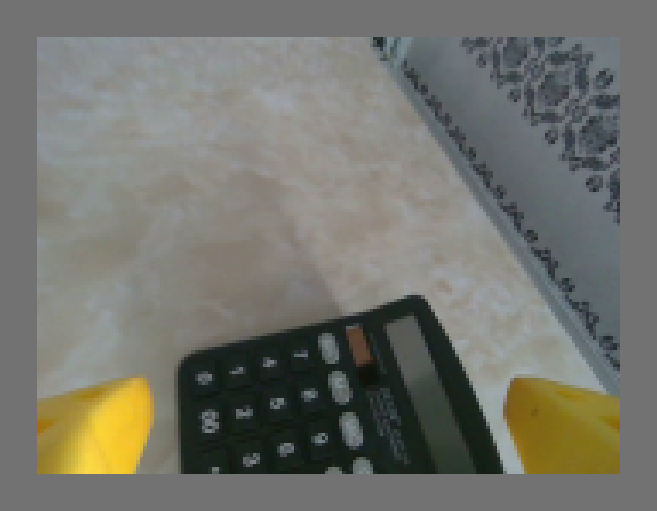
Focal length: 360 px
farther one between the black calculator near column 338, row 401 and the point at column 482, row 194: The point at column 482, row 194.
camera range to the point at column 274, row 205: 27.6cm.
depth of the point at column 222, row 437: 17.5cm.
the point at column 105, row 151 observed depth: 26.7cm.
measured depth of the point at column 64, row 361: 19.0cm.
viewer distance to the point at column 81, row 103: 28.8cm.
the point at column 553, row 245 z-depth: 34.7cm.
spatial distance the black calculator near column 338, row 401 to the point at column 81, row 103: 30.5cm.
